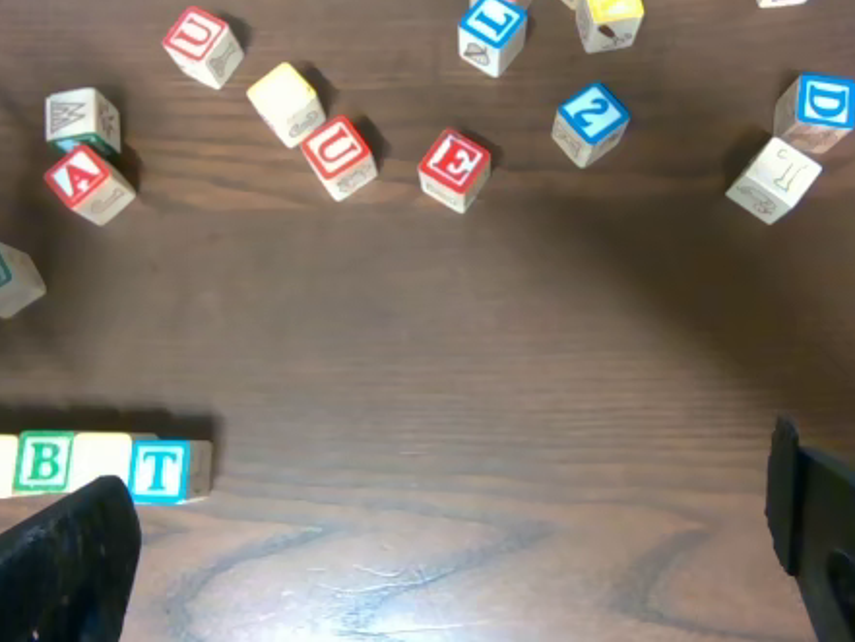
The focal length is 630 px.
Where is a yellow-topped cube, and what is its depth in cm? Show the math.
Pixel: (607, 14)
Edges: (576, 19), (643, 6)
Span in pixels = √((643 - 576)² + (19 - 6)²) = 68 px
Actual span ≈ 3.8 cm
Distance from the camera = focal length × actual span / span in pixels = 630 × 3.8 / 68 = 35.2 cm
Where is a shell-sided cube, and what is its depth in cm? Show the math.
Pixel: (284, 99)
Edges: (267, 121), (310, 85)
Span in pixels = √((310 - 267)² + (121 - 85)²) = 56 px
Actual span ≈ 3.2 cm
Distance from the camera = focal length × actual span / span in pixels = 630 × 3.2 / 56 = 36.0 cm
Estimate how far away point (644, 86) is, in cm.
38.3
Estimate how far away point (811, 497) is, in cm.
8.6
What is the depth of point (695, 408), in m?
0.336
